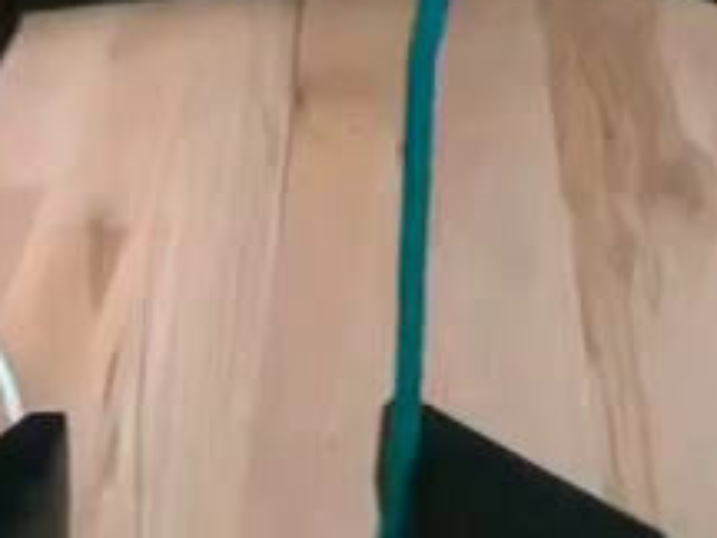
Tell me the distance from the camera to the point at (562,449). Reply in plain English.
Roughly 285 millimetres from the viewpoint.
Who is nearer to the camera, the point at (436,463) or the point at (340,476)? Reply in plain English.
The point at (436,463) is closer to the camera.
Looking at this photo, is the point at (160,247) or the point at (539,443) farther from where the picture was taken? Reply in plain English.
Probably the point at (160,247).
